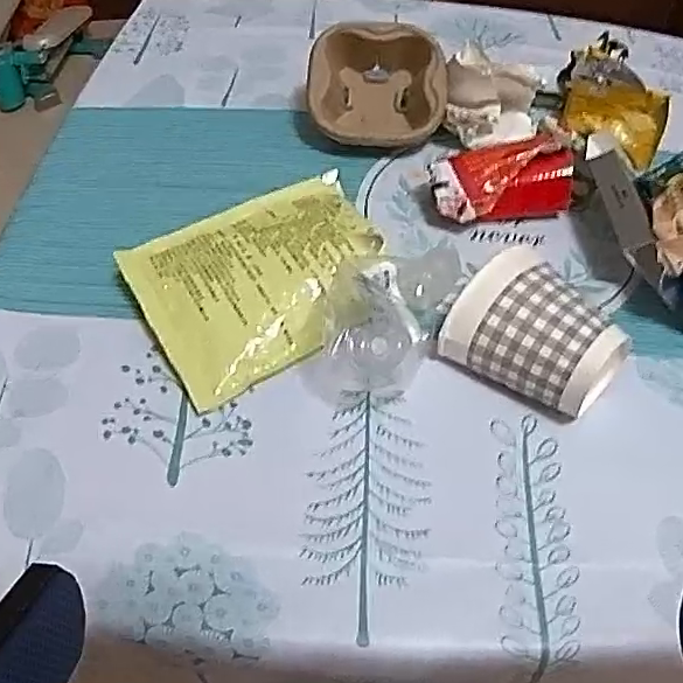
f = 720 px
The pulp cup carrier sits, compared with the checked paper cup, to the left in the photo.
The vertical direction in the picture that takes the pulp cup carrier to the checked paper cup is down.
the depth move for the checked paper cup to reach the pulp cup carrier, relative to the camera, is farther
